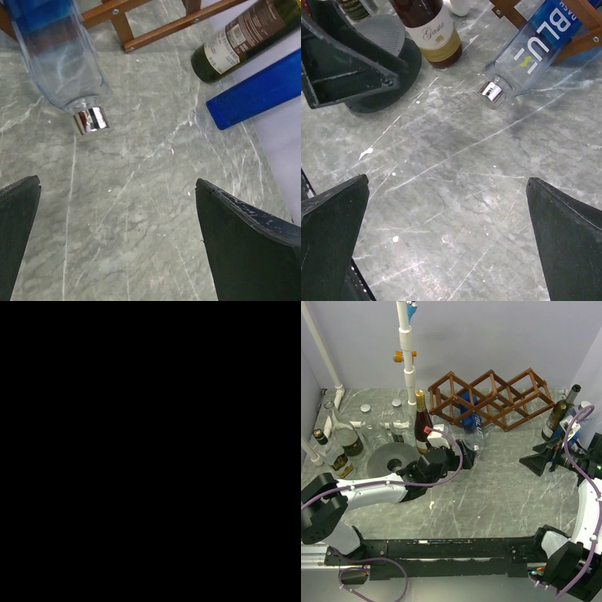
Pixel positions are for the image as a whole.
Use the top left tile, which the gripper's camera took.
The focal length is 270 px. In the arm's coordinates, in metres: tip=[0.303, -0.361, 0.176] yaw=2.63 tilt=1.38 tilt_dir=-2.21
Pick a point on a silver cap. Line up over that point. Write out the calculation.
Silver cap: pixel (89, 119)
Spot straight below the gripper: (30, 225)
Gap right in the image ≈ 0.012 m
Gap up in the image ≈ 0.083 m
Image right, in the arm's axes = (cos(yaw), sin(yaw)) = (cos(2.63), sin(2.63)) = (-0.872, 0.490)
Image up, in the arm's axes = (-sin(yaw), cos(yaw)) = (-0.490, -0.872)
Move = gap right · image right + gap up · image up = 0.012 · (-0.872, 0.490) + 0.083 · (-0.490, -0.872) = (-0.051, -0.066) m
Goal = tip + move = (0.303, -0.361) + (-0.051, -0.066) = (0.252, -0.427) m
Distance to move = √((-0.051)² + (-0.066)²) = 0.083 m
Lined up already (within 0.02 m)? 0.083 ≥ 0.02, so no
